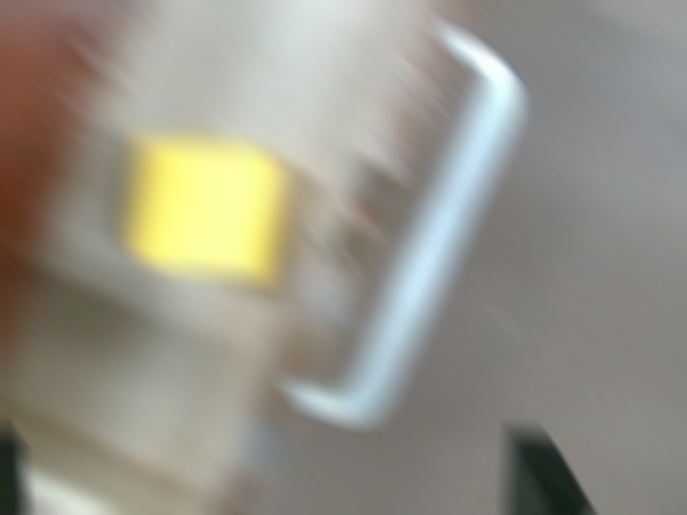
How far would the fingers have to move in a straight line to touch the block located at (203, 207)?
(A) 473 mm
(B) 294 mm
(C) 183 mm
(C) 183 mm
